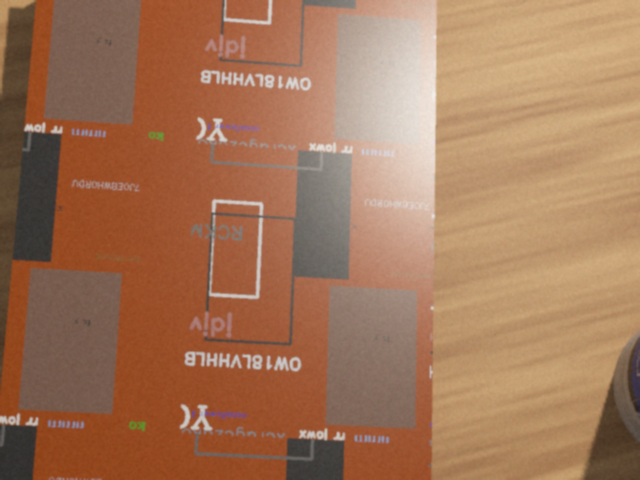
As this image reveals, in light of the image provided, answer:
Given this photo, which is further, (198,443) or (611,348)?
(611,348)

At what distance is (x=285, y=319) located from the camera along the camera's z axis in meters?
0.453

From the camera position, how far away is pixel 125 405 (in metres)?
0.441

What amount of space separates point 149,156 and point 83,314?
0.179 feet

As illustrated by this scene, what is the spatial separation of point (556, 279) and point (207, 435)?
0.440ft

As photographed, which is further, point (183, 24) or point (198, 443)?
point (183, 24)

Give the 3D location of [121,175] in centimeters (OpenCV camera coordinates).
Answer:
(-6.2, -2.0, 46.0)

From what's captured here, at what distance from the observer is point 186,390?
0.444m

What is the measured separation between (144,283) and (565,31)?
180mm

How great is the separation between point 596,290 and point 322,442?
0.115m

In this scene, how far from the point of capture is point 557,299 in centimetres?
49.4

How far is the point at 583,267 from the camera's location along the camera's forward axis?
498 mm

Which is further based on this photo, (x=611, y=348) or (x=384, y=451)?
(x=611, y=348)

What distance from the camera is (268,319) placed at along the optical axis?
17.83 inches

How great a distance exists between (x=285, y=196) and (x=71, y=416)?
0.313 feet

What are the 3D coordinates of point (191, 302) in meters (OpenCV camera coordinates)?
(-0.040, 0.019, 0.451)

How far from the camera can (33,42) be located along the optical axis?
0.468m

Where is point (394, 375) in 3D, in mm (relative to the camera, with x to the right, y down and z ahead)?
(23, 42, 453)

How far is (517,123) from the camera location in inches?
20.05

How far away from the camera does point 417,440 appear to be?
44.8cm

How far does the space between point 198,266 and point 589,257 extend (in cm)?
13.7
